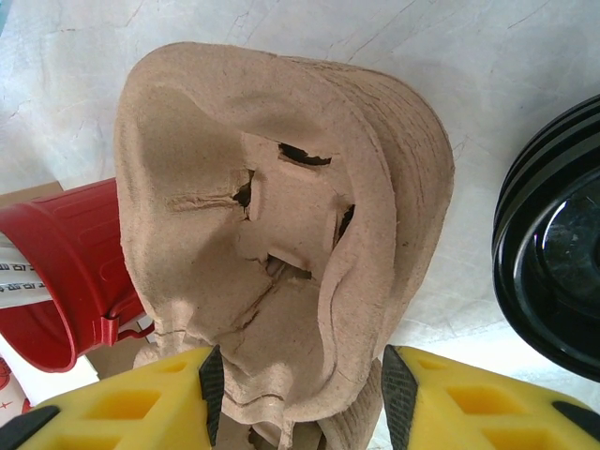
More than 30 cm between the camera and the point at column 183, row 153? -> no
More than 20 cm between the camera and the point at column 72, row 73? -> yes
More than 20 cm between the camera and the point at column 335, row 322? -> no
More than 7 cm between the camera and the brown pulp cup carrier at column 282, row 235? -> yes
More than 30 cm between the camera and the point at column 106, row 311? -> no
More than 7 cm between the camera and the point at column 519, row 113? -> yes
